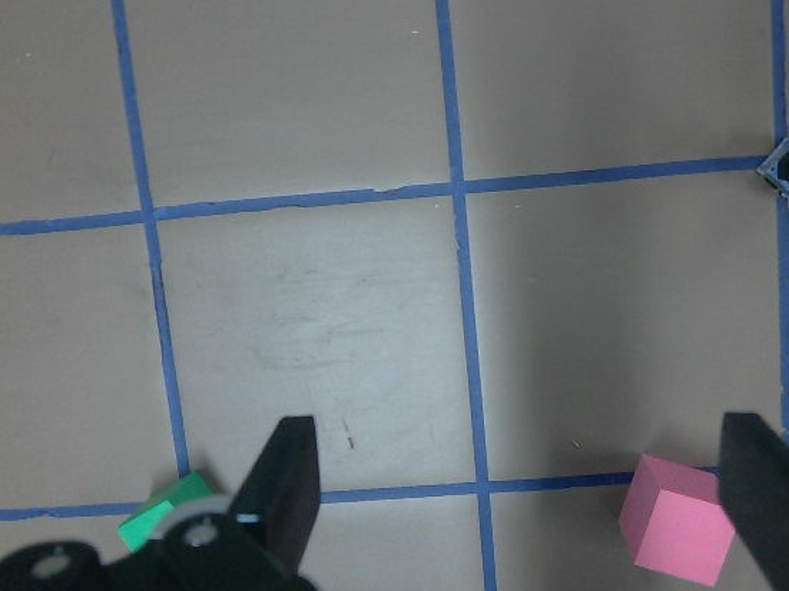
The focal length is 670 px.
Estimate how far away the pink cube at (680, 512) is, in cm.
49.3
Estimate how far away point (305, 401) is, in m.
0.530
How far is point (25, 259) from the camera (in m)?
0.520
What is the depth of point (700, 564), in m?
0.473
